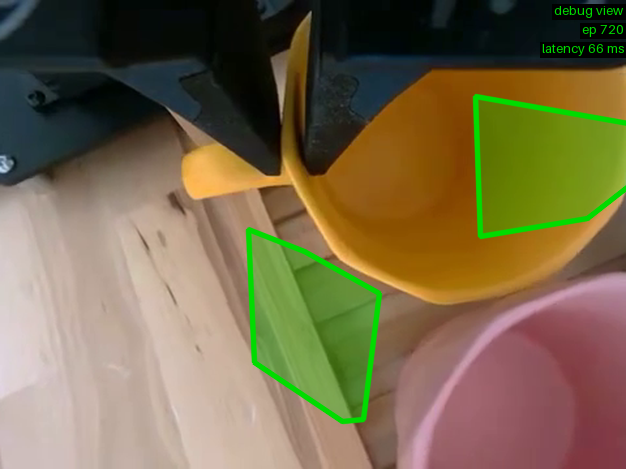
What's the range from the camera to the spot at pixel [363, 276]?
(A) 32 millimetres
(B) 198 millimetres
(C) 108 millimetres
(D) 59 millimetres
B

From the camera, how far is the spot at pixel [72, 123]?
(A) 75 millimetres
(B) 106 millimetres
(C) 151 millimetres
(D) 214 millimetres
D

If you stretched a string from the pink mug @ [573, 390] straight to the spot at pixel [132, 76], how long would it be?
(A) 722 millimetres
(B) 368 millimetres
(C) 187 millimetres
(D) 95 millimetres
C

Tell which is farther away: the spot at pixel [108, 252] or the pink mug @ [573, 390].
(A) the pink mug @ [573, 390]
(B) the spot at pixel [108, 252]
B

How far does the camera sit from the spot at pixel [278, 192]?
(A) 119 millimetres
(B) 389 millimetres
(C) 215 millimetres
C

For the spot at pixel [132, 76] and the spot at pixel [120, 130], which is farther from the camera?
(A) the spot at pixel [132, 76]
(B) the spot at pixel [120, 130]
B

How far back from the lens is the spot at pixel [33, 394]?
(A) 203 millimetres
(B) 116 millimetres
A

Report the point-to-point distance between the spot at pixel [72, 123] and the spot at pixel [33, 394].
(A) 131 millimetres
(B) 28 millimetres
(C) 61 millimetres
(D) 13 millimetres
A

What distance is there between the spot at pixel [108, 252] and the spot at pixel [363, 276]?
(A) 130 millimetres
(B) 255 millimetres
A

